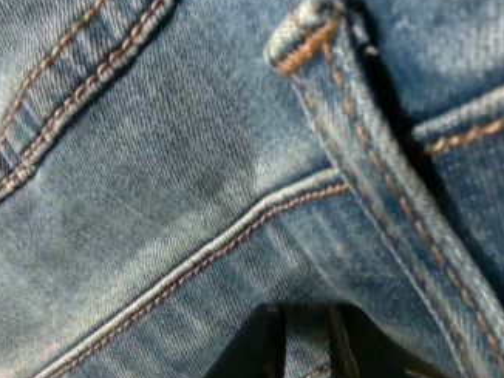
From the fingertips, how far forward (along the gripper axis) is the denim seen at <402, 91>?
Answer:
~0.005 metres
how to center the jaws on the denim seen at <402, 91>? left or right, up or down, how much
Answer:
0.015 metres to the right, 0.045 metres up
